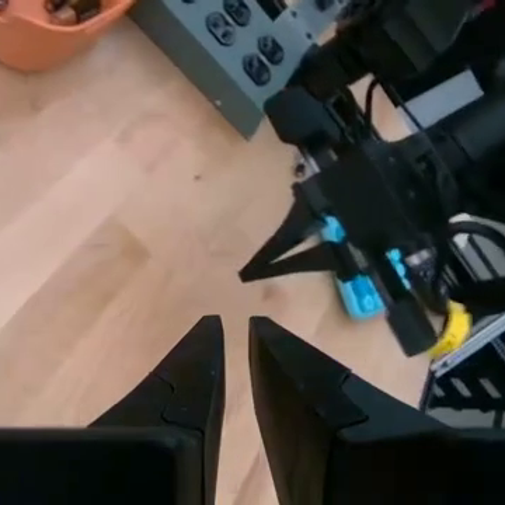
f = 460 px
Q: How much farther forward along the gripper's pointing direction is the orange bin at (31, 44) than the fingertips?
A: Roughly 9.6 inches.
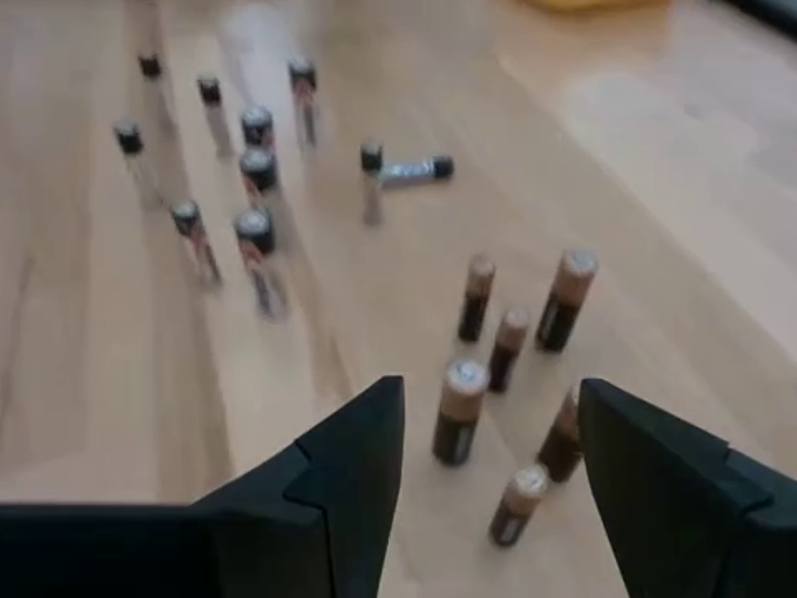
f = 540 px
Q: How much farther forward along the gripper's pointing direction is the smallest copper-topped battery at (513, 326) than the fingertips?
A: Roughly 3.0 inches.
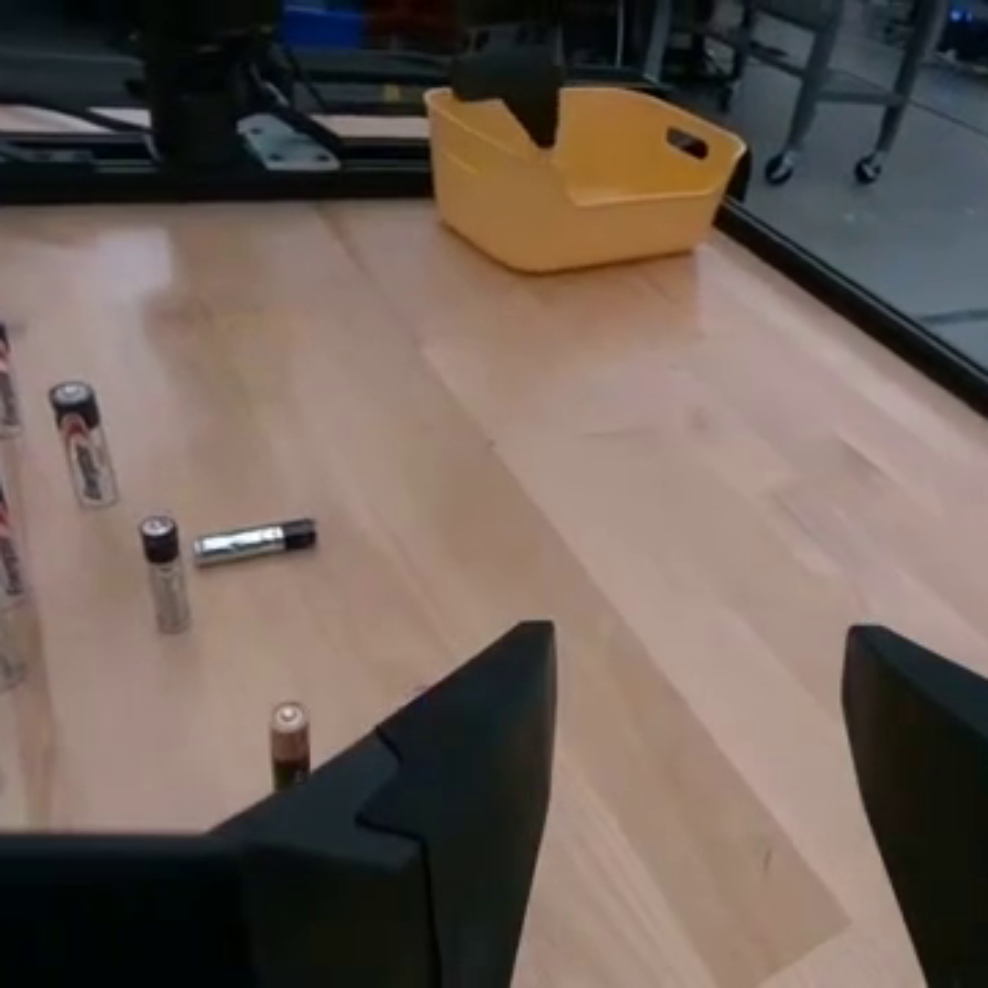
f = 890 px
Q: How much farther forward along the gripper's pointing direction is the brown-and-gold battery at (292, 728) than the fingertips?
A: Roughly 3.8 inches.
